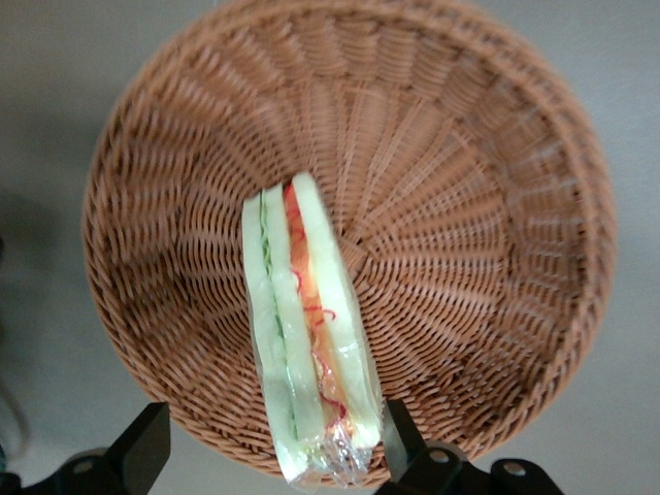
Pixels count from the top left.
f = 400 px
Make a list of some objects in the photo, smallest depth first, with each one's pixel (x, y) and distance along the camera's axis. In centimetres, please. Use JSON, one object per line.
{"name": "wrapped sandwich", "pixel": [321, 390], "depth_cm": 18.7}
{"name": "brown wicker basket", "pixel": [464, 186], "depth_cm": 24.7}

